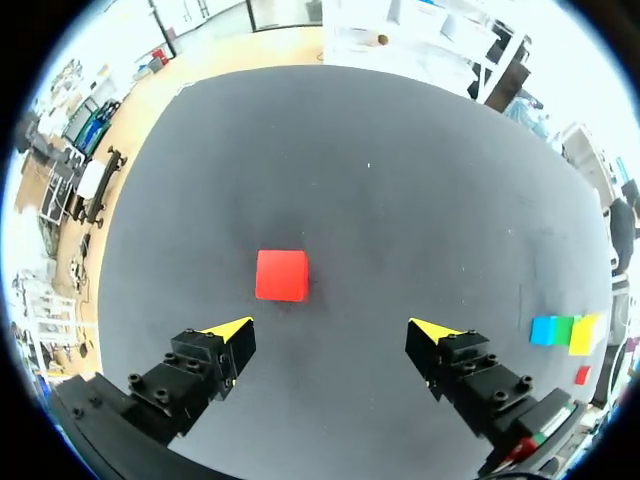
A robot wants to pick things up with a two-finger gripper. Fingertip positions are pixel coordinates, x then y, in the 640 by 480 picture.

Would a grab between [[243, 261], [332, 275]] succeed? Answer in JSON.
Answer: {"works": true}

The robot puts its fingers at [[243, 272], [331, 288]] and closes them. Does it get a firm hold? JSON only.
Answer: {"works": true}

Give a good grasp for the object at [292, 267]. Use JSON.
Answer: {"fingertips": [[250, 276], [323, 278]]}

